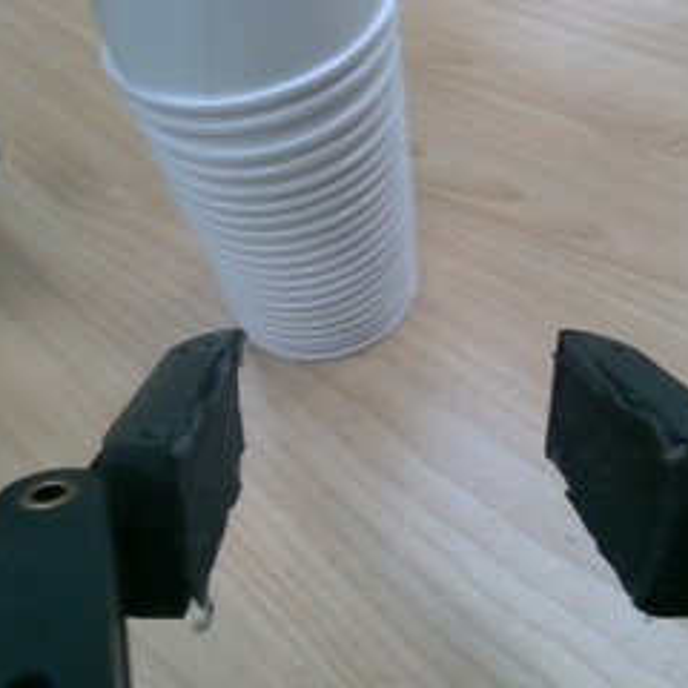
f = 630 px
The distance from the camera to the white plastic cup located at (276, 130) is fourteen centimetres.
